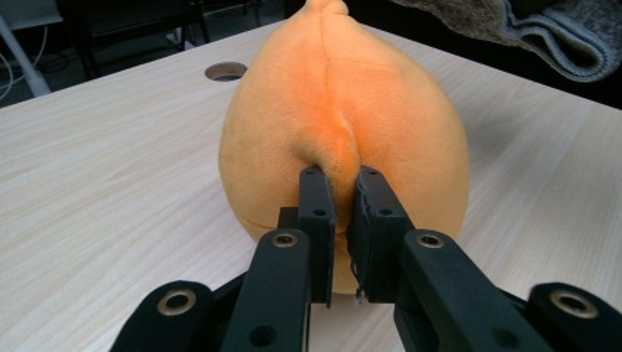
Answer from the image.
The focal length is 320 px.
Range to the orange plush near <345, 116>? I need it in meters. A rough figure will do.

0.10 meters.

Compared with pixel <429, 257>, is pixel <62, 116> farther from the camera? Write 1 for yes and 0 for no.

1

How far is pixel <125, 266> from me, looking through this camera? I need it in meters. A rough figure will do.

0.19 meters.

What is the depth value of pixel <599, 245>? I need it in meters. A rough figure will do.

0.21 meters.

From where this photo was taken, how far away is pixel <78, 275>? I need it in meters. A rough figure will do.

0.18 meters.

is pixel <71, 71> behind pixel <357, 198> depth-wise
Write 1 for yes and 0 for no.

1

